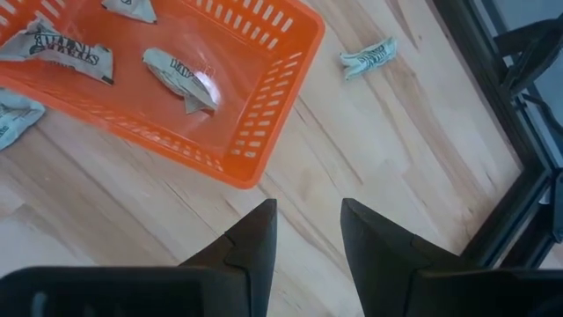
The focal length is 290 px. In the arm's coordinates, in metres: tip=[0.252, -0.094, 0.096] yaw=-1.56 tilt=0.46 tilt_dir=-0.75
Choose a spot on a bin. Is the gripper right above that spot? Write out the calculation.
Bin: pixel (198, 114)
Where the gripper would land: (248, 180)
Gap right in the image ≈ -0.036 m
Gap up in the image ≈ 0.047 m
Image right, in the arm's axes = (cos(yaw), sin(yaw)) = (cos(-1.56), sin(-1.56)) = (0.011, -1.000)
Image up, in the arm's axes = (-sin(yaw), cos(yaw)) = (1.000, 0.011)
Move = gap right · image right + gap up · image up = -0.036 · (0.011, -1.000) + 0.047 · (1.000, 0.011) = (0.047, 0.037) m
Target = tip + move = (0.252, -0.094) + (0.047, 0.037) = (0.299, -0.057) m
Length of the move = √(0.047² + 0.037²) = 0.060 m
Lined up (within 0.02 m)? 0.060 ≥ 0.02, so no
